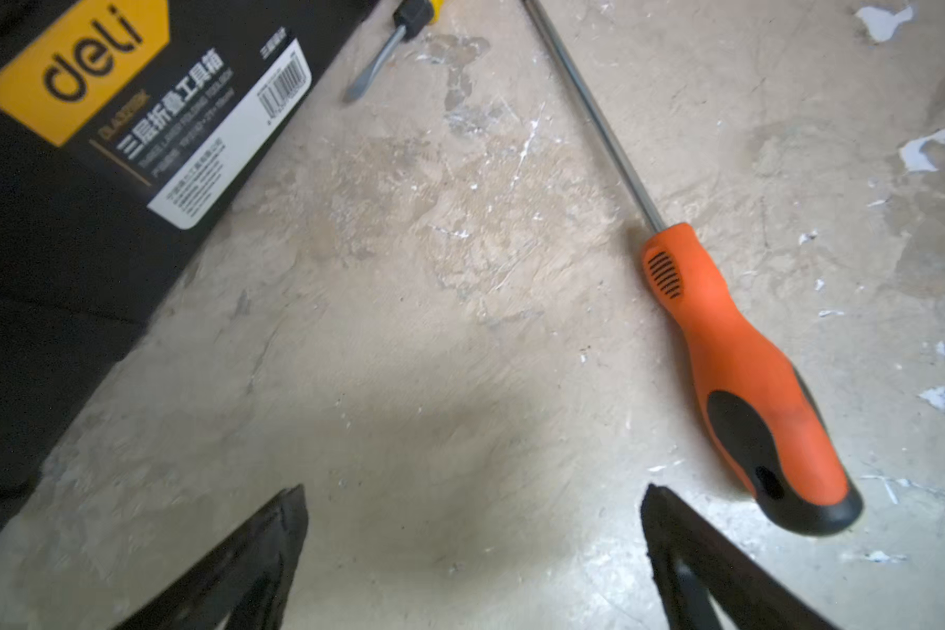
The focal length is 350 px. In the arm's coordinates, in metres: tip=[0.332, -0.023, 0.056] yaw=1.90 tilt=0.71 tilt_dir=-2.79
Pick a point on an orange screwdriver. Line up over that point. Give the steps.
Orange screwdriver: pixel (756, 403)
Going straight down, the gripper lands at: (480, 474)
Gap right in the image ~ 0.092 m
Gap up in the image ~ 0.025 m
Image right, in the arm's axes = (cos(yaw), sin(yaw)) = (cos(1.90), sin(1.90)) = (-0.323, 0.946)
Image up, in the arm's axes = (-sin(yaw), cos(yaw)) = (-0.946, -0.323)
Move = gap right * image right + gap up * image up = 0.092 * (-0.323, 0.946) + 0.025 * (-0.946, -0.323) = (-0.053, 0.079) m
Goal = tip + move = (0.332, -0.023) + (-0.053, 0.079) = (0.279, 0.056) m
Length of the move = sqrt((-0.053)**2 + 0.079**2) = 0.095 m
Lined up before moving (within 0.02 m)? 0.095 >= 0.02, so no
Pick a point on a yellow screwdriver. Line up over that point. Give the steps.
Yellow screwdriver: pixel (410, 20)
Going straight down, the gripper lands at: (480, 474)
Gap right in the image ~ -0.031 m
Gap up in the image ~ 0.189 m
Image right, in the arm's axes = (cos(yaw), sin(yaw)) = (cos(1.90), sin(1.90)) = (-0.323, 0.946)
Image up, in the arm's axes = (-sin(yaw), cos(yaw)) = (-0.946, -0.323)
Move = gap right * image right + gap up * image up = -0.031 * (-0.323, 0.946) + 0.189 * (-0.946, -0.323) = (-0.169, -0.090) m
Goal = tip + move = (0.332, -0.023) + (-0.169, -0.090) = (0.163, -0.113) m
Length of the move = sqrt((-0.169)**2 + (-0.090)**2) = 0.191 m
Lined up before moving (within 0.02 m)? 0.191 >= 0.02, so no
